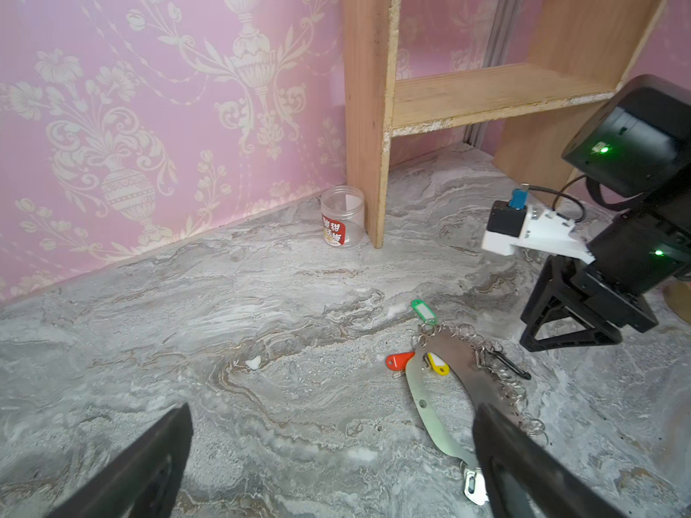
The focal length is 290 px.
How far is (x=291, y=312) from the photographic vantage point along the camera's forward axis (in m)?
0.466

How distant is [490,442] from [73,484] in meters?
0.453

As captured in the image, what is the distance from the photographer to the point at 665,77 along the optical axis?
53.1 cm

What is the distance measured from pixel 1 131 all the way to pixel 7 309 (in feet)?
0.943

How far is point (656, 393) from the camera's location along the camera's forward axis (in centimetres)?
37.4

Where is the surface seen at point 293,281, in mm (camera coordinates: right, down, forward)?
(-94, 37, 510)

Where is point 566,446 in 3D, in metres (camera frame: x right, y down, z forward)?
(0.243, 0.193, 0.337)

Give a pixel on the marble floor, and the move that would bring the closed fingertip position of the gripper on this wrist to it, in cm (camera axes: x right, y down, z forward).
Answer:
(454, 396), offset (14.1, 11.1, 28.0)

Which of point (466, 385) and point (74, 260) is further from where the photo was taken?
point (74, 260)

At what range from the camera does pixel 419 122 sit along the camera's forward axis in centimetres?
42.1

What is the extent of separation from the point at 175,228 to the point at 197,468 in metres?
0.441

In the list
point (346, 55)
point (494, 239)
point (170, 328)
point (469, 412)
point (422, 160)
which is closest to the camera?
point (494, 239)

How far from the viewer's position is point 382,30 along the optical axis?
0.349 metres

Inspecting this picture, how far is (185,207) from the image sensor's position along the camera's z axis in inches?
23.10

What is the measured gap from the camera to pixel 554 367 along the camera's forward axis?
398mm

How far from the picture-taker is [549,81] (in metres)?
0.519

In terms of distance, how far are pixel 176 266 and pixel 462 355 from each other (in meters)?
0.515

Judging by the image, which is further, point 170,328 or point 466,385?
point 170,328
